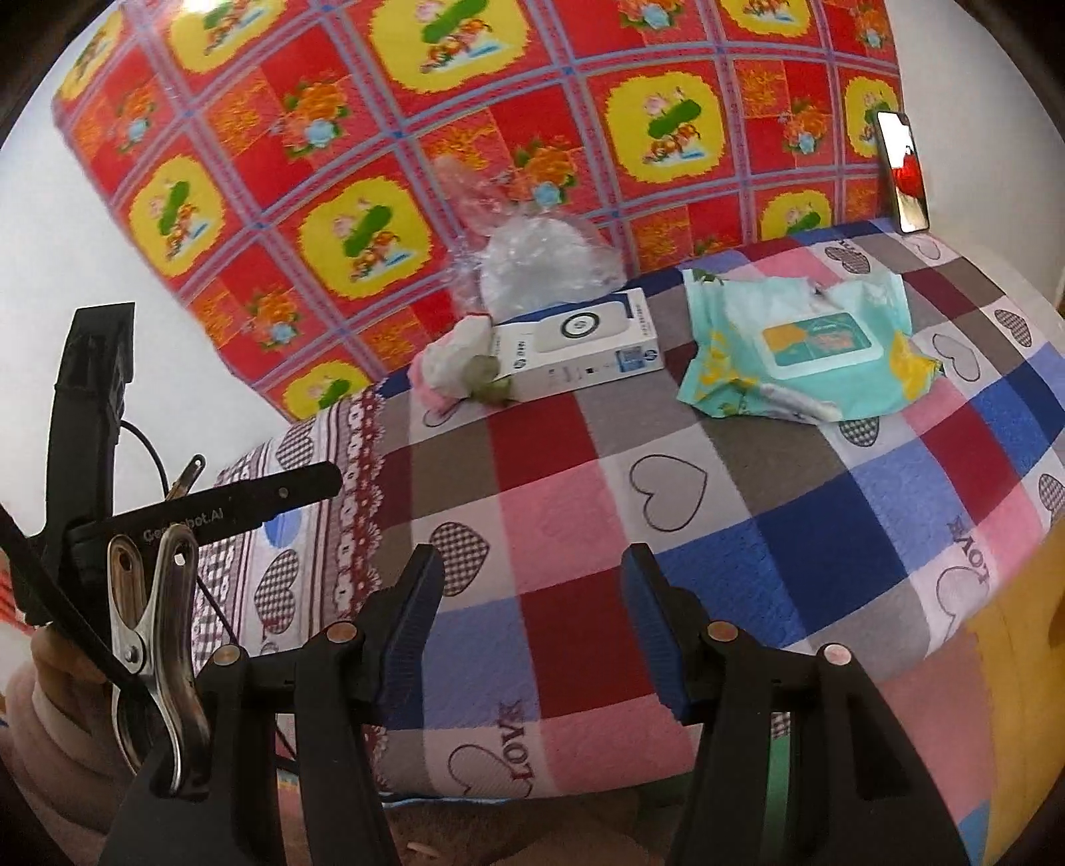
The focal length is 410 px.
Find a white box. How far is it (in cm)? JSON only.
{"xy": [571, 347], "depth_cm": 30.2}
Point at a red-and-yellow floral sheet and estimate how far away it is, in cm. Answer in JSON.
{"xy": [260, 145], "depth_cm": 21.2}
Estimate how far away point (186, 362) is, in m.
0.35
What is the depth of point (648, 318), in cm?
29.3
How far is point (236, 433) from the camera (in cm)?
44.8
